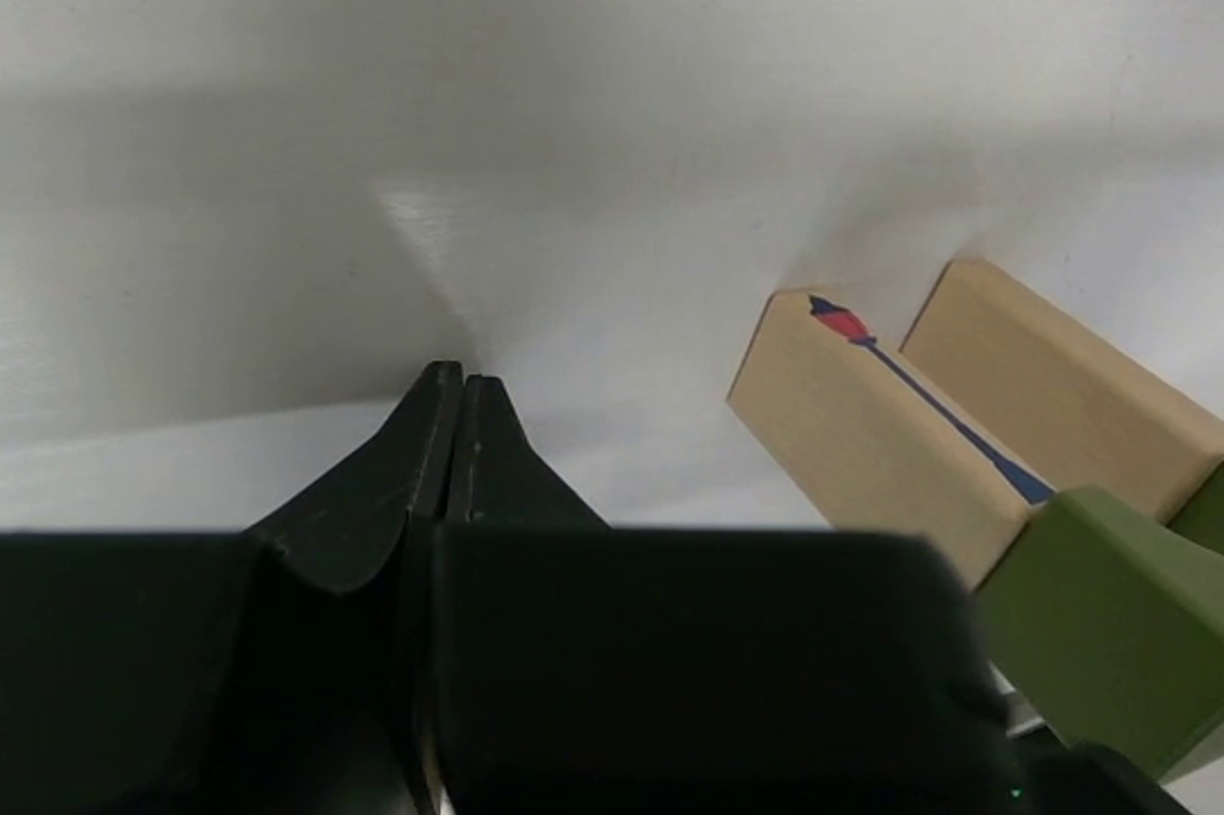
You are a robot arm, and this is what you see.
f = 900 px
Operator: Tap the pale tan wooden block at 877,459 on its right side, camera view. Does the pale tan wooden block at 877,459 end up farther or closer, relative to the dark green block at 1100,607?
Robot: Farther
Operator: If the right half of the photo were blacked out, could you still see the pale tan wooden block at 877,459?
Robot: No
